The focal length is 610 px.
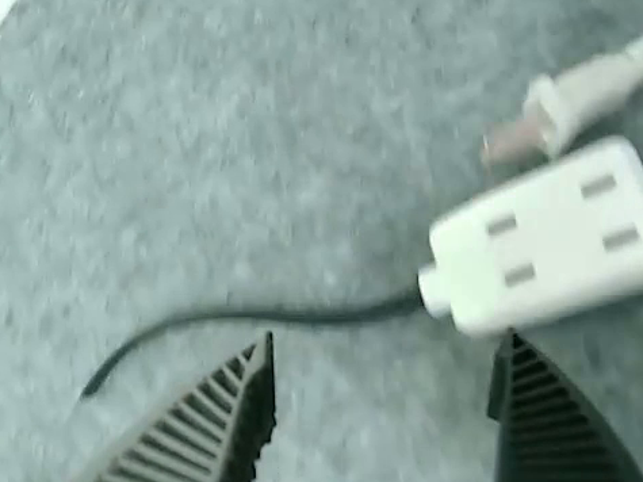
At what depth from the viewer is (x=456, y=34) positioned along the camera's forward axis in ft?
0.59

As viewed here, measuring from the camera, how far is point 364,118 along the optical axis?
187mm

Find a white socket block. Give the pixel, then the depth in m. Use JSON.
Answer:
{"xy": [552, 243], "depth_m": 0.132}

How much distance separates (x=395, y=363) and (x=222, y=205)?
0.264 feet

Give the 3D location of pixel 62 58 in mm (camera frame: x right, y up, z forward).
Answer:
(-108, 76, 261)

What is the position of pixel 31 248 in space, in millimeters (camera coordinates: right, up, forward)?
(-113, -3, 244)

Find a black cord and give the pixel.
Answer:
[263,317]

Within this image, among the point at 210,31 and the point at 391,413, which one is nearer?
the point at 391,413

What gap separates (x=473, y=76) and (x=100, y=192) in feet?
0.47

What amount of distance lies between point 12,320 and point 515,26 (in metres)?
0.21

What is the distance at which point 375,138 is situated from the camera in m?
0.18

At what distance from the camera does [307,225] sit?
0.19 metres

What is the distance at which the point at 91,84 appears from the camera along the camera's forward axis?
0.816 feet

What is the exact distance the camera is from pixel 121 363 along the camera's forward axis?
0.21 meters

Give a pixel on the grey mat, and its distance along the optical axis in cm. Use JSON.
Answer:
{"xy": [182, 130], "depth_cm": 22.1}

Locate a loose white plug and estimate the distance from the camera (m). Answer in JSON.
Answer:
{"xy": [593, 79], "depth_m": 0.141}

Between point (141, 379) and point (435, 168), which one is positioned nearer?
point (435, 168)

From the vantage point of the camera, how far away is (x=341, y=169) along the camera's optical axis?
18.7 centimetres

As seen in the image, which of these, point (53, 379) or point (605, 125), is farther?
point (53, 379)

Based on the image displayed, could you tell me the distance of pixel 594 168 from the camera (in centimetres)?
13.1

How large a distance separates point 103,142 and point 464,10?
0.465ft
